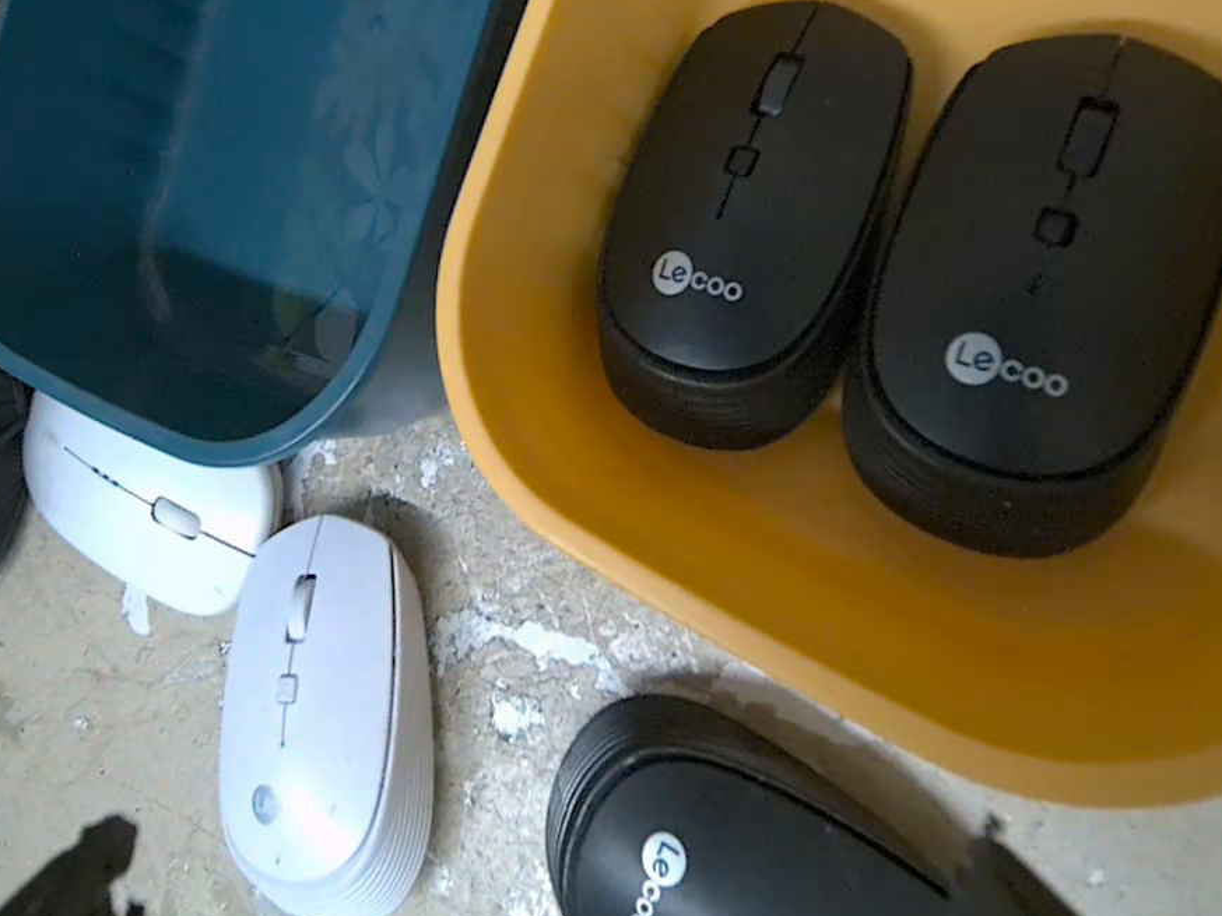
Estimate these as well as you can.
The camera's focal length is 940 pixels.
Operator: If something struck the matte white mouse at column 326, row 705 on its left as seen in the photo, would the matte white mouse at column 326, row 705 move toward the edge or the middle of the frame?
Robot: the middle
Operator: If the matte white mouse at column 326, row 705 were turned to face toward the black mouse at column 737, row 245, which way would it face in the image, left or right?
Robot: right
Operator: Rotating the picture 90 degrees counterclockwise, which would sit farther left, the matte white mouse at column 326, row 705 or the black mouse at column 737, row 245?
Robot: the black mouse
